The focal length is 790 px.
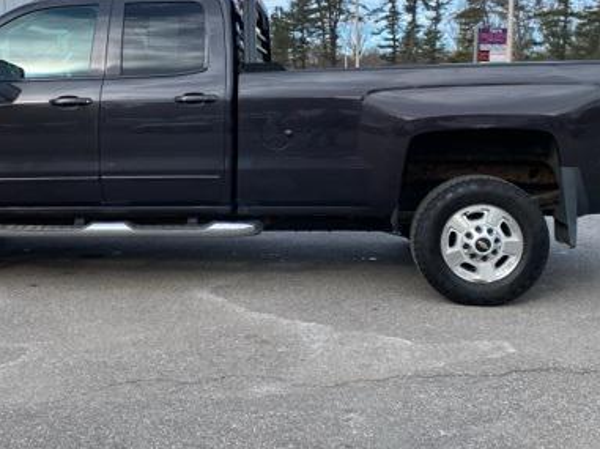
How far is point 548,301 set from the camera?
5220 mm

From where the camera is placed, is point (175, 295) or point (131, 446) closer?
point (131, 446)

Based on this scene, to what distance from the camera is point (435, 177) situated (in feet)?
17.8

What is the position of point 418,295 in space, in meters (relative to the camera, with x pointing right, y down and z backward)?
(0.76, 0.45, -5.27)

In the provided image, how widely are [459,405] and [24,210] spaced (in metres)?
3.09

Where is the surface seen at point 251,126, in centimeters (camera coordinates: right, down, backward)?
(-31, -61, -495)

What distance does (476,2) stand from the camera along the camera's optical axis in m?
61.1

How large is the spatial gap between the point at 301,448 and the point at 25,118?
294cm

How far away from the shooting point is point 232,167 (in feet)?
16.5

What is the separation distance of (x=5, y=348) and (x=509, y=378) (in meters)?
2.53

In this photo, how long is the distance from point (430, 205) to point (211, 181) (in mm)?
1369

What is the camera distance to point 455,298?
4999 mm

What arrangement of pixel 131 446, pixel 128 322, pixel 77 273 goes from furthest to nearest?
pixel 77 273 > pixel 128 322 > pixel 131 446

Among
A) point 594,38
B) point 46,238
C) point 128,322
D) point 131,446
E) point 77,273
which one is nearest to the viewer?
point 131,446

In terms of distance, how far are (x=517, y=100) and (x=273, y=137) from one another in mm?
1475

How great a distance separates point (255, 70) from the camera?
5028 millimetres

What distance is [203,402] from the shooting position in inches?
138

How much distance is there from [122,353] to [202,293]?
118cm

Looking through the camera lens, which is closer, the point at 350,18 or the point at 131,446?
the point at 131,446

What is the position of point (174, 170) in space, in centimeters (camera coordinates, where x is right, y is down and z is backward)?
(-81, -34, -501)

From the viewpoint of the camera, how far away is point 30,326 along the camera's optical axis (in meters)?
4.45

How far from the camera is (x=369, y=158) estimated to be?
195 inches

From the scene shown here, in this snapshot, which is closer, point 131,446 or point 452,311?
point 131,446
